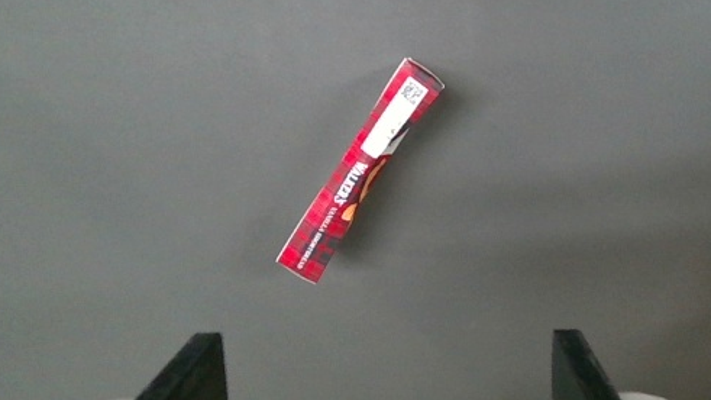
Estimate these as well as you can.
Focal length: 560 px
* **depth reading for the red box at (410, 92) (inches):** 18.8
